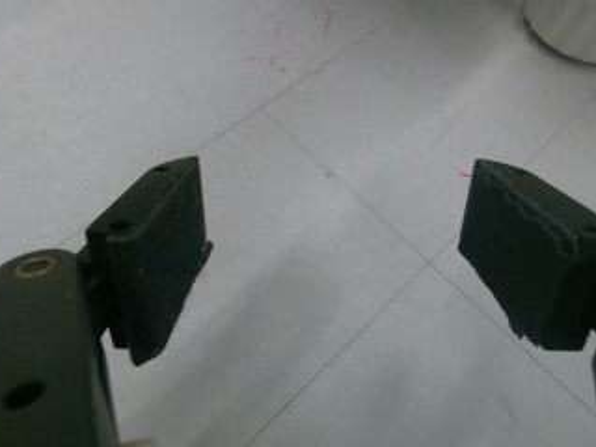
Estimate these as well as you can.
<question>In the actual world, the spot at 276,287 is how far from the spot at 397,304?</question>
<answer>4.1 cm.</answer>
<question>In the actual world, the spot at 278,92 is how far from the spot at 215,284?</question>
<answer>8.8 cm.</answer>
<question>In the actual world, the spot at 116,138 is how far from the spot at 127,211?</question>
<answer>9.5 cm.</answer>
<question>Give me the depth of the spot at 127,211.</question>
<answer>8.2 cm.</answer>
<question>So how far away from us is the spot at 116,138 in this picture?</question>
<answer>16.3 cm.</answer>
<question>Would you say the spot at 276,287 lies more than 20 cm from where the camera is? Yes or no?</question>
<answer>No.</answer>
